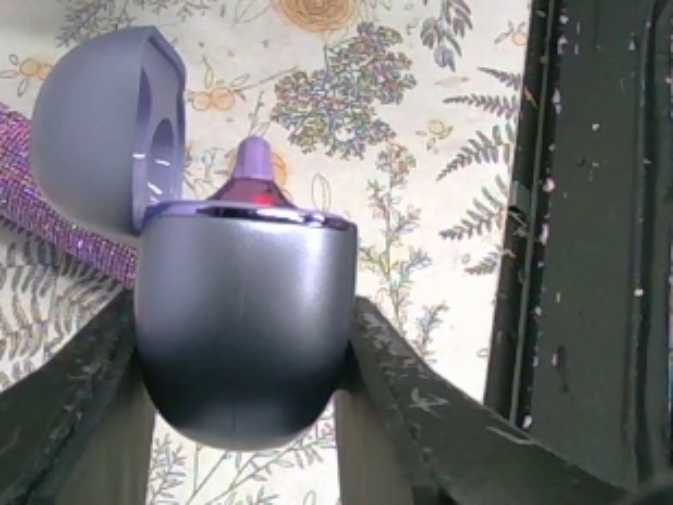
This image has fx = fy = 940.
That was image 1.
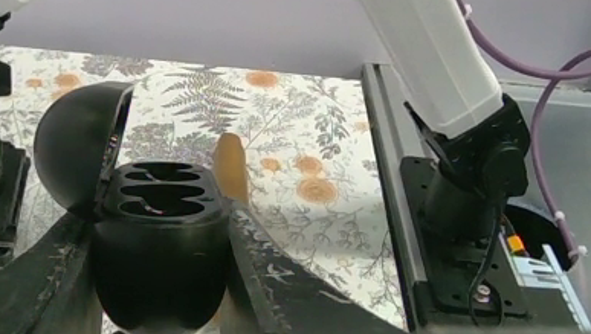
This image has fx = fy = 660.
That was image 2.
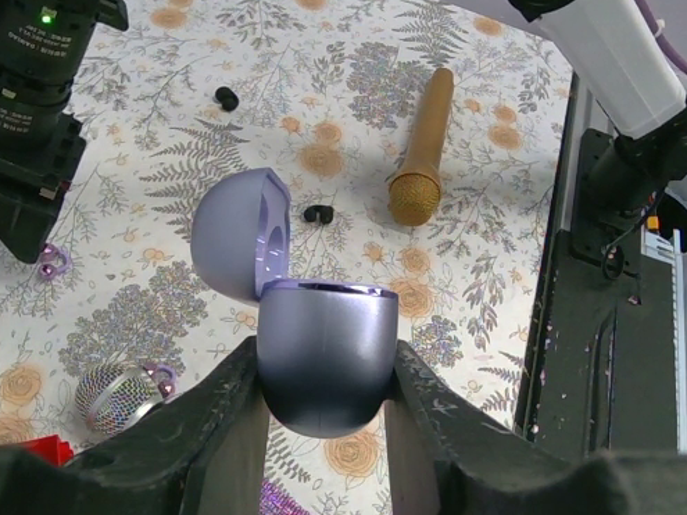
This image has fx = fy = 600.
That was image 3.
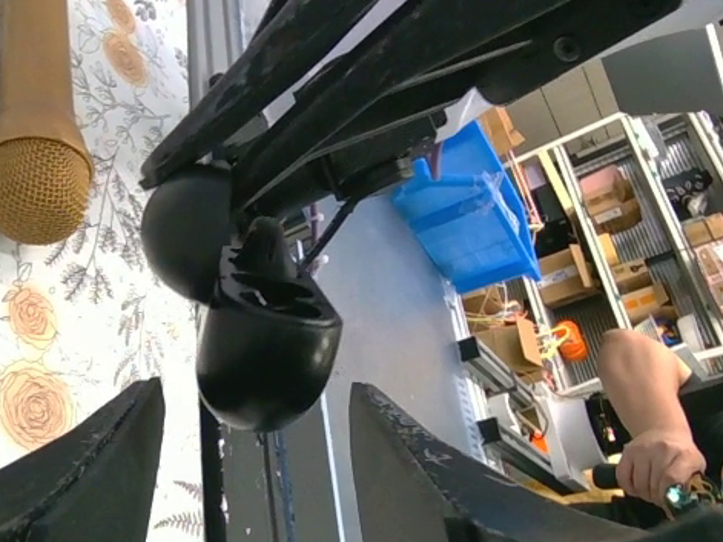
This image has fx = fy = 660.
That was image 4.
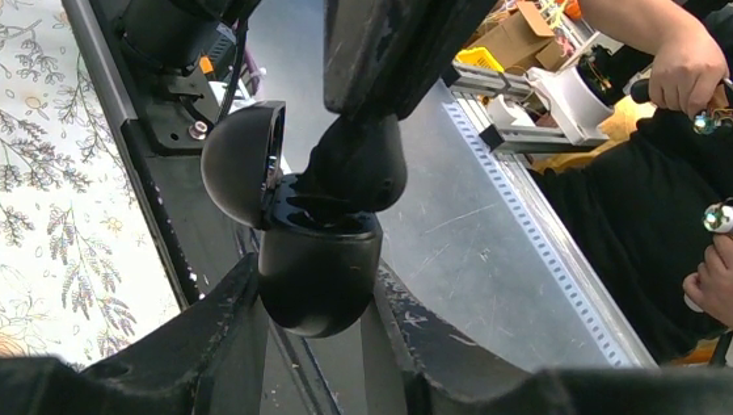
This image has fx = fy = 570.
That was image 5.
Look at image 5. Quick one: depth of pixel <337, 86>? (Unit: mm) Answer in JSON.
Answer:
{"estimate_mm": 108}
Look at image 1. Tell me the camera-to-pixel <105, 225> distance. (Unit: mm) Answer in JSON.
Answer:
{"estimate_mm": 115}
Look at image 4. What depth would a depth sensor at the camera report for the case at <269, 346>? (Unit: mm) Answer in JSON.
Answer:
{"estimate_mm": 123}
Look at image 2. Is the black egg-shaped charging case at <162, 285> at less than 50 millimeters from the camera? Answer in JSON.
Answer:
{"estimate": false}
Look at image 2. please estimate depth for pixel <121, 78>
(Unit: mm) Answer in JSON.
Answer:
{"estimate_mm": 778}
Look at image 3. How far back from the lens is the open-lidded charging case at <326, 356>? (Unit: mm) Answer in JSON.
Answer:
{"estimate_mm": 105}
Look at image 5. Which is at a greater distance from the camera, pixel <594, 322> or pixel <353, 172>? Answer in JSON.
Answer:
{"estimate": "pixel <594, 322>"}
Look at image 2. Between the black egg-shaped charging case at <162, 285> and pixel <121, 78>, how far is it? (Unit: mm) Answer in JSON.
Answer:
{"estimate_mm": 709}
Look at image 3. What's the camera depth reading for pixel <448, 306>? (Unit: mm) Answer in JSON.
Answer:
{"estimate_mm": 523}
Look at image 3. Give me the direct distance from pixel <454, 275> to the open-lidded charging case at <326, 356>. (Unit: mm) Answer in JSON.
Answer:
{"estimate_mm": 451}
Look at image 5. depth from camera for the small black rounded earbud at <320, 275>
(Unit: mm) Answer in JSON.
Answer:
{"estimate_mm": 104}
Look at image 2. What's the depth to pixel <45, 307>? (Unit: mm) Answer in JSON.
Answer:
{"estimate_mm": 80}
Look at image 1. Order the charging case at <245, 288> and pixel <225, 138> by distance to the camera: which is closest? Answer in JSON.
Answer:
{"estimate": "charging case at <245, 288>"}
